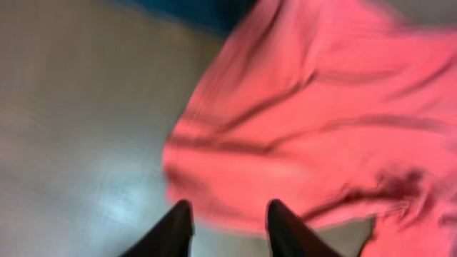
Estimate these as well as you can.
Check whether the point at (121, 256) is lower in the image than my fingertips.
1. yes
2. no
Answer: 1
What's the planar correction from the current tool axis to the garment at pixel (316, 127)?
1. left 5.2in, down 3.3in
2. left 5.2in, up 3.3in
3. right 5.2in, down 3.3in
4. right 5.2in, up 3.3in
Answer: 3
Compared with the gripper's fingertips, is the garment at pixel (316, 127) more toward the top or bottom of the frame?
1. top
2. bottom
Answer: 1
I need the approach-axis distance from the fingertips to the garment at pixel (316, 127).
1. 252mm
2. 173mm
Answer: 1
